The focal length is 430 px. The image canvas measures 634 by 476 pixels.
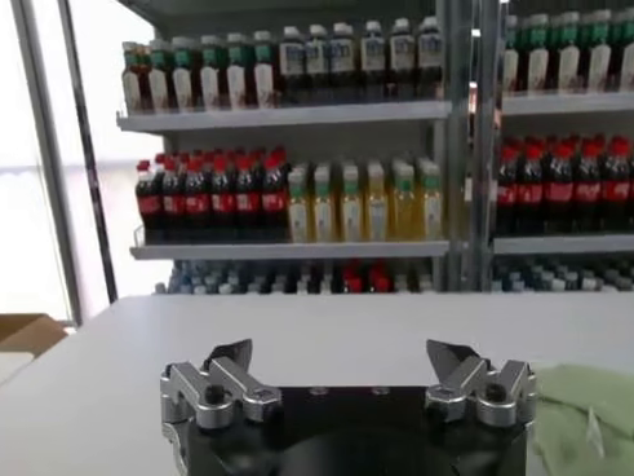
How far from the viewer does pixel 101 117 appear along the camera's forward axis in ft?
5.655

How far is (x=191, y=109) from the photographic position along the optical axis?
1.140 m

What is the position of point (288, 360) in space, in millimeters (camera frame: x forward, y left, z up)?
(478, 32, -138)

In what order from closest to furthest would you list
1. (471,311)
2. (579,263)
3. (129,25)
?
(471,311) → (579,263) → (129,25)

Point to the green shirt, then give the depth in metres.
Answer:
(625,422), 0.355 metres

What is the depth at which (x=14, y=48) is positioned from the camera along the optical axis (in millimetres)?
1729

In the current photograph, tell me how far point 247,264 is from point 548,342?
3.468 feet

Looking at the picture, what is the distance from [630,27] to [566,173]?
1.214 ft

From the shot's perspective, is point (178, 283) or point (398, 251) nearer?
point (398, 251)

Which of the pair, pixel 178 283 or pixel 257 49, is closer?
pixel 257 49

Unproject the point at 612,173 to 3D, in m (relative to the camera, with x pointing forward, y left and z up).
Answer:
(1.080, -0.762, 0.164)

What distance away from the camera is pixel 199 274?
1409 mm

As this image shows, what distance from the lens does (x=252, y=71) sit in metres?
1.118

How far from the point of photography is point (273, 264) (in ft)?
4.706

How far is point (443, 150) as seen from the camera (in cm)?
127.6

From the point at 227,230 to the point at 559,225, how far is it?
90.4cm

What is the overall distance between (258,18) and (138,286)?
1241mm

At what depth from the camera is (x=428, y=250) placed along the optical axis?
44.49 inches
